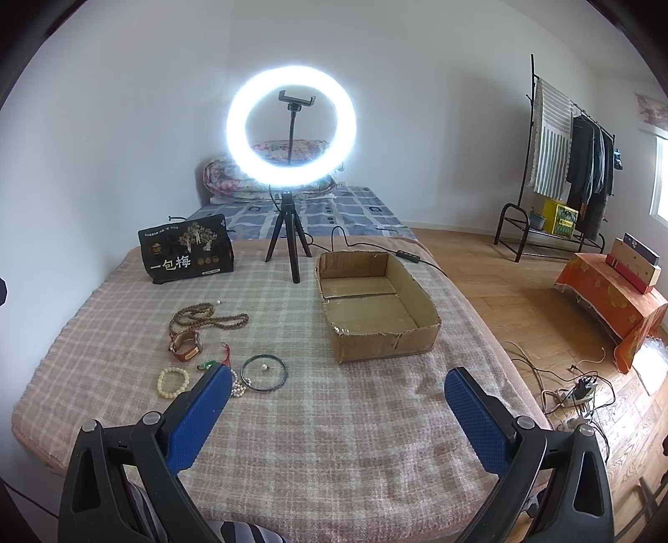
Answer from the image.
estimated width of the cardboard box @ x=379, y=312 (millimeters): 190
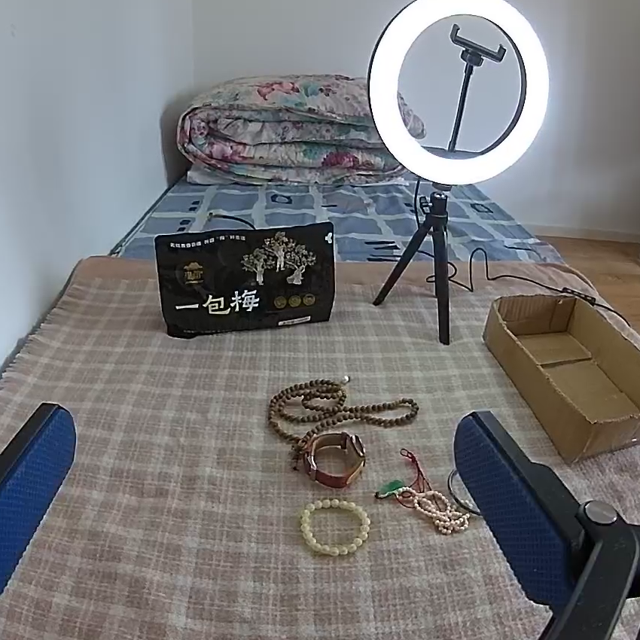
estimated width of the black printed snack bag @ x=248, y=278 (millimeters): 136
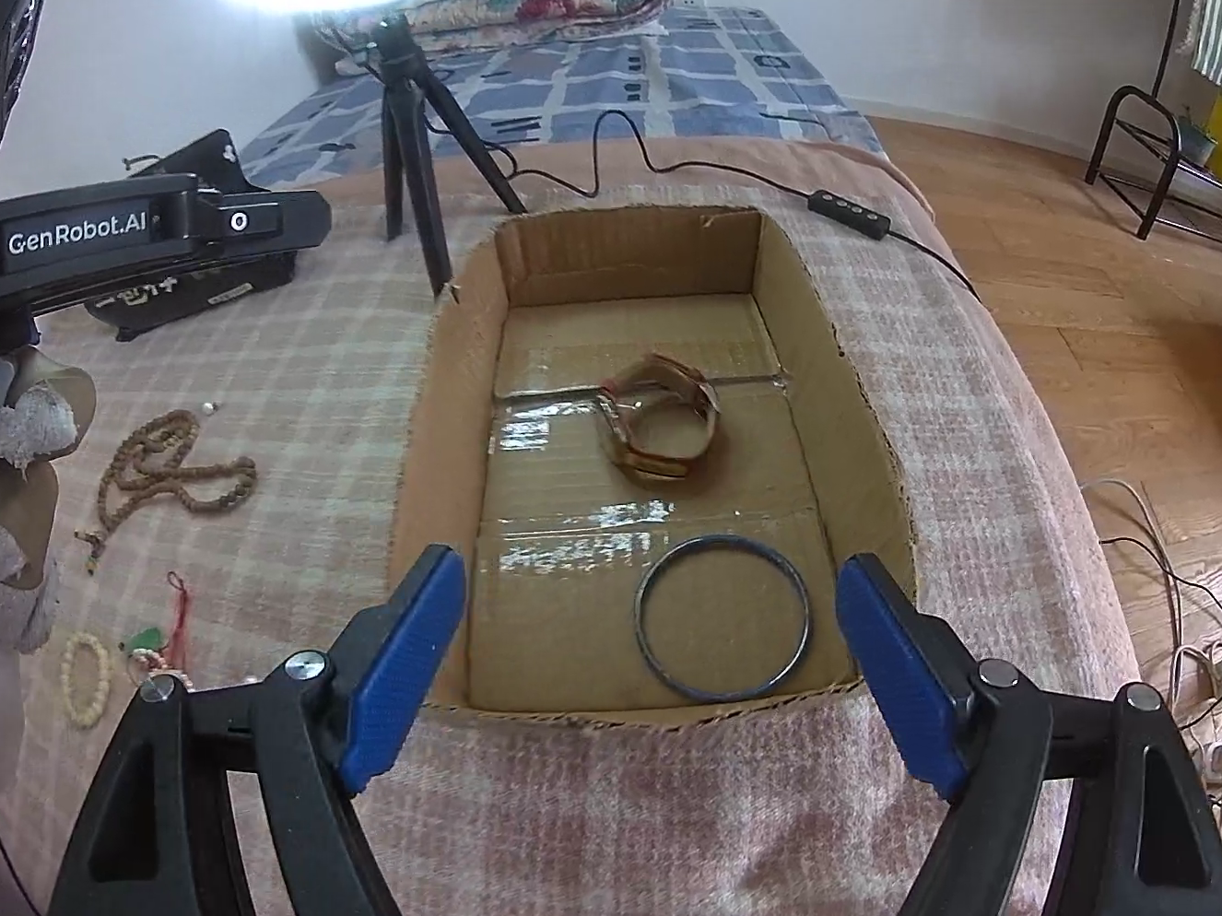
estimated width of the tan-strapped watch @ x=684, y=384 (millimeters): 60
